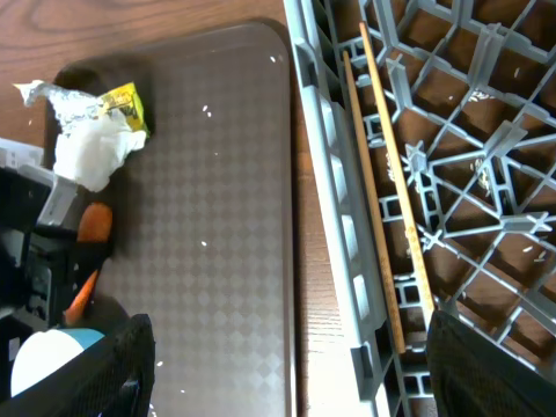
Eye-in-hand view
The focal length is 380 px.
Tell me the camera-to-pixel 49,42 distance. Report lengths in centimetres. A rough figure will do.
approximately 47cm
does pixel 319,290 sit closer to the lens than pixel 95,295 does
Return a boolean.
true
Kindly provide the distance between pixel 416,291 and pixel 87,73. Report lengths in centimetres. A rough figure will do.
approximately 42cm
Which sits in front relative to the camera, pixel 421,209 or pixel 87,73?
pixel 421,209
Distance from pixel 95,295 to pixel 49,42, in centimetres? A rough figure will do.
approximately 31cm
